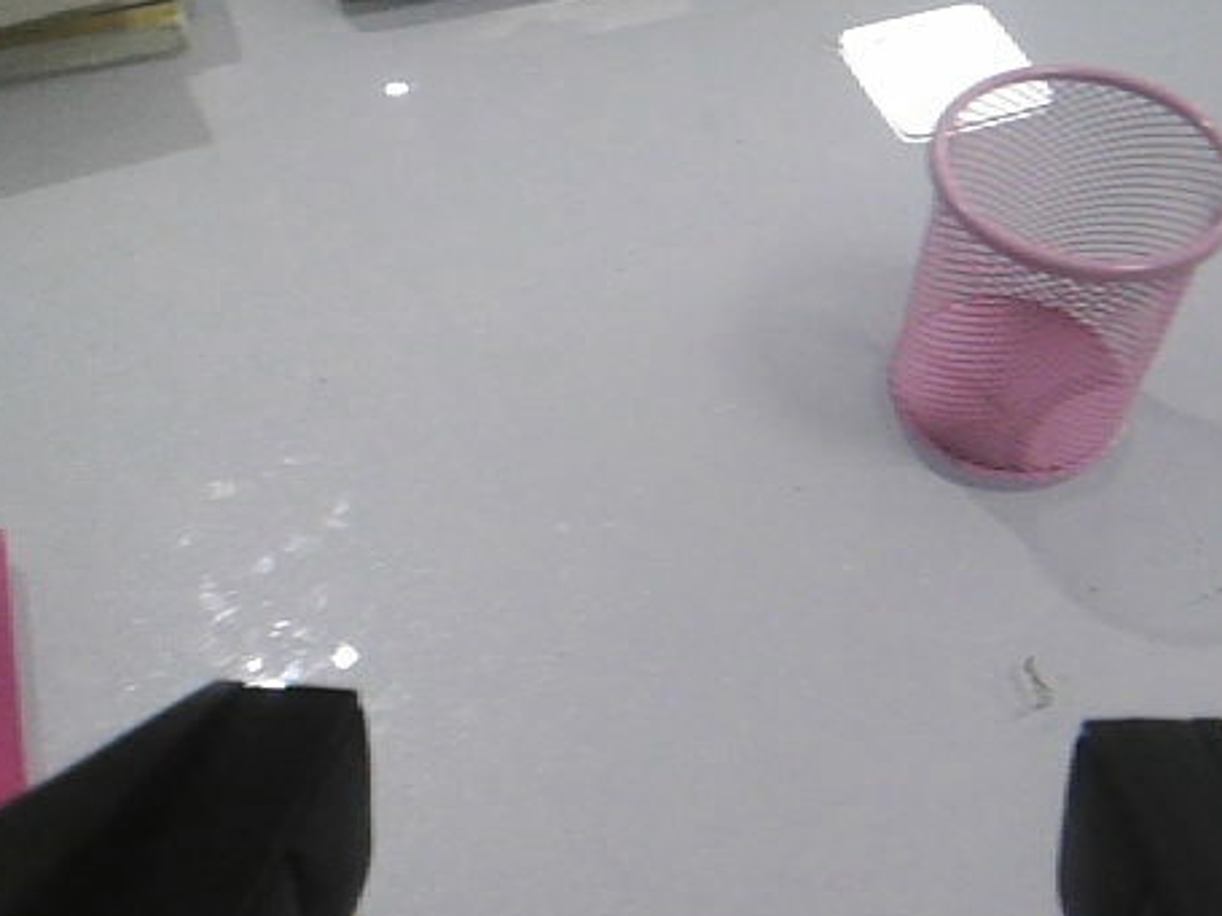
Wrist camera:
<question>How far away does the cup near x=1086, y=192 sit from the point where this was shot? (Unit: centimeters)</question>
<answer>~41.5 cm</answer>
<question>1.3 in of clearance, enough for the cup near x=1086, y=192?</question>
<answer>no</answer>
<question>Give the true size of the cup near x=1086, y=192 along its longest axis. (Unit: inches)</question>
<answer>~5.0 in</answer>
